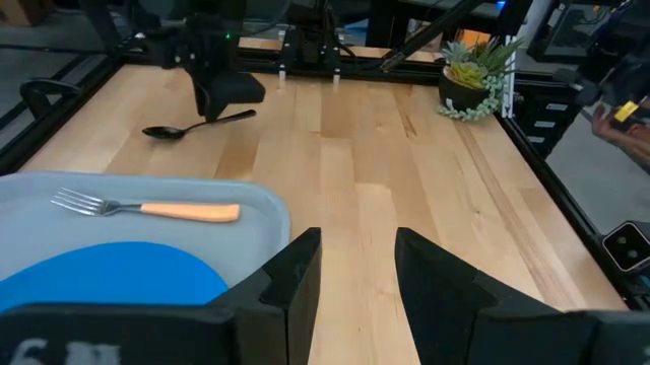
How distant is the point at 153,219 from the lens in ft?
1.247

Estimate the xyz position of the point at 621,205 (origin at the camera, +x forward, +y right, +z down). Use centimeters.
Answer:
(194.1, 175.0, 11.5)

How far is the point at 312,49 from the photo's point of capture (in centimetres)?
63.9

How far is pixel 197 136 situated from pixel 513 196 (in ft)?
1.566

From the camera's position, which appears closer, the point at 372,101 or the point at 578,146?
the point at 372,101

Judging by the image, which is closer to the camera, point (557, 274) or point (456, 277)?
point (456, 277)

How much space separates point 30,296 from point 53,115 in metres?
0.324

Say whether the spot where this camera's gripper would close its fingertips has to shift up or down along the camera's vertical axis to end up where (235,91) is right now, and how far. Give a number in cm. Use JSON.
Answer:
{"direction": "up", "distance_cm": 13.7}

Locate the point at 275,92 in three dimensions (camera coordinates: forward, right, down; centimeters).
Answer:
(62.4, -9.9, -17.7)

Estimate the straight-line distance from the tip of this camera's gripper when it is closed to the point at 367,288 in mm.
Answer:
252

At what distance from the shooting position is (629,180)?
2134 millimetres

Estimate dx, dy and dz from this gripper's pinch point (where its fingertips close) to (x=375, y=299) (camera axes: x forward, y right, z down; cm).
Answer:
(22.5, 3.8, 9.7)

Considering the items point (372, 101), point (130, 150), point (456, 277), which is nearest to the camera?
point (456, 277)

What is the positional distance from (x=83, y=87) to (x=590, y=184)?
257.9 cm

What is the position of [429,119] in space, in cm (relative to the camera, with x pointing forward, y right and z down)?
(60.6, 18.7, -12.4)

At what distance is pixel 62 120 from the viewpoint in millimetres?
492

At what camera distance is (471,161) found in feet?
1.714

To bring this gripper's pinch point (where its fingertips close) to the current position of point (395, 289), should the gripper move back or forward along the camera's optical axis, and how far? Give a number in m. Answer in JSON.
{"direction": "forward", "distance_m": 0.236}

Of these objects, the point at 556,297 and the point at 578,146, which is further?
the point at 578,146

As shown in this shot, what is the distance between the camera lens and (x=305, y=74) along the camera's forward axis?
2.207 feet

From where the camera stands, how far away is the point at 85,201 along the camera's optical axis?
0.387m

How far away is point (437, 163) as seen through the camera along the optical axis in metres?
0.509

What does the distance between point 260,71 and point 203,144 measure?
0.259m

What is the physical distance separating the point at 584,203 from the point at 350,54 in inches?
76.17

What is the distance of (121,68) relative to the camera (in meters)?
0.635

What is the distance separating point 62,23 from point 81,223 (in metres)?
3.925

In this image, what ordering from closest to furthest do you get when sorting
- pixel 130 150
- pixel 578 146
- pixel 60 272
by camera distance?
pixel 60 272 < pixel 130 150 < pixel 578 146
